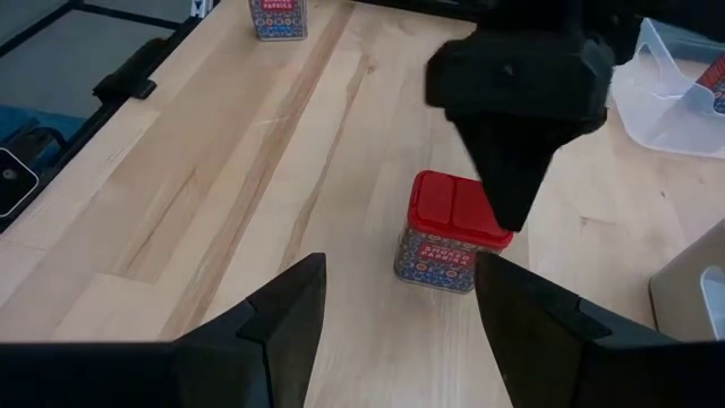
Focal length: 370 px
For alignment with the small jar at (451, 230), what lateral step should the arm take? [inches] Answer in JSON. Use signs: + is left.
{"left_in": -1.7}
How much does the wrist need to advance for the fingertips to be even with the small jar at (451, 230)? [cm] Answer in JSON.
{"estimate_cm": 10.6}
